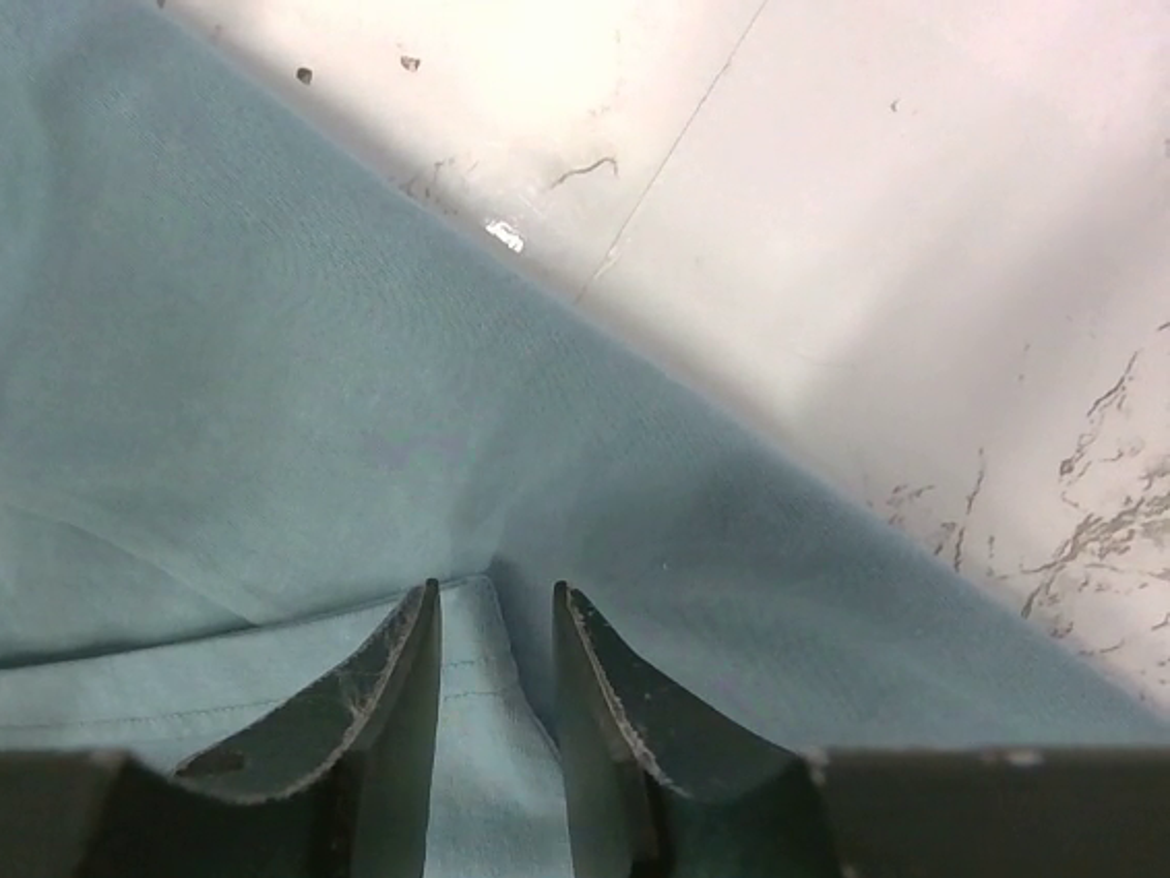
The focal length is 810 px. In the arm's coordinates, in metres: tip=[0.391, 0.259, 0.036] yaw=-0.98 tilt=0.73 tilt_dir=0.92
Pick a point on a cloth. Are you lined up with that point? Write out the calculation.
Cloth: at (189, 393)
Going straight down, the gripper lands at: (510, 593)
Offset right in the image ~ -0.069 m
Offset up in the image ~ 0.039 m
Image right, in the arm's axes = (cos(yaw), sin(yaw)) = (cos(-0.98), sin(-0.98)) = (0.557, -0.830)
Image up, in the arm's axes = (-sin(yaw), cos(yaw)) = (0.830, 0.557)
Move = offset right * image right + offset up * image up = -0.069 * (0.557, -0.830) + 0.039 * (0.830, 0.557) = (-0.006, 0.079) m
Target = tip + move = (0.391, 0.259) + (-0.006, 0.079) = (0.385, 0.338) m
Length of the move = sqrt((-0.006)**2 + 0.079**2) = 0.079 m
Lined up (within 0.02 m)? 0.079 >= 0.02, so no
